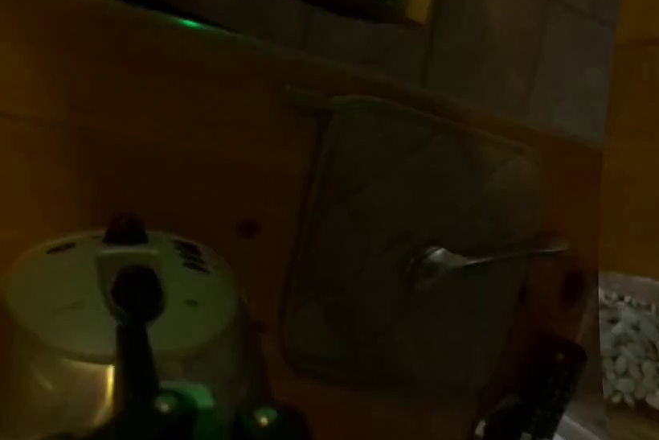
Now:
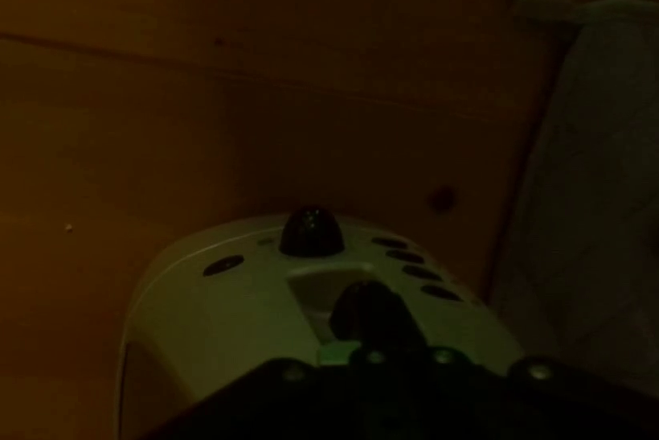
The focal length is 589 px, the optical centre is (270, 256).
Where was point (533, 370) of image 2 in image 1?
on the gripper
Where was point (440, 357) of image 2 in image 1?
on the gripper
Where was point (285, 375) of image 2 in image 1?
on the gripper
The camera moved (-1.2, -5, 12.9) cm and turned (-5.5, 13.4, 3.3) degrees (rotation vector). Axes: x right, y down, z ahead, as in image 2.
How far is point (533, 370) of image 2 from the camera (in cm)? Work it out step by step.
Same point in image 1: it moves with the camera, so can't triangulate
Depth by eye ≈ 12.0 cm
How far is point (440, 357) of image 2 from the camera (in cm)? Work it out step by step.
Same point in image 1: it moves with the camera, so can't triangulate
Depth by eye ≈ 12.7 cm
